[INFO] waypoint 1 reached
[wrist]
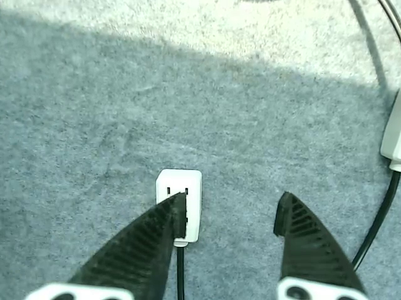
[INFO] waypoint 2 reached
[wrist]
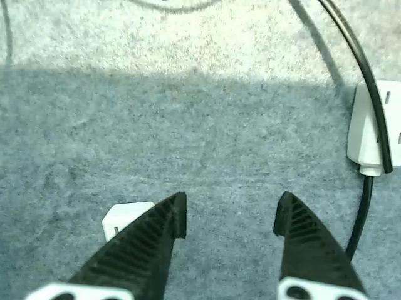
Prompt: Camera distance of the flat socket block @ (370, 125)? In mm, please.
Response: 163mm

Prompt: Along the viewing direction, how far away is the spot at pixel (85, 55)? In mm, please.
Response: 176mm

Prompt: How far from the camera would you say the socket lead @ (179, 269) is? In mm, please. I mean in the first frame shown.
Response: 219mm

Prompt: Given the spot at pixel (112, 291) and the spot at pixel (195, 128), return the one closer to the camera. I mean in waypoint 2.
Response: the spot at pixel (112, 291)

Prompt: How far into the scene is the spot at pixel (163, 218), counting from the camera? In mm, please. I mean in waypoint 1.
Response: 109mm

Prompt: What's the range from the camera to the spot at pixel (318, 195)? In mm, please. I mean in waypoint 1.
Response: 209mm

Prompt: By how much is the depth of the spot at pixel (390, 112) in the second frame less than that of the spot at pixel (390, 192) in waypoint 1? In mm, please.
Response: 41mm

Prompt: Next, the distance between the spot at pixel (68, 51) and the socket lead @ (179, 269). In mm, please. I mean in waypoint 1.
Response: 178mm

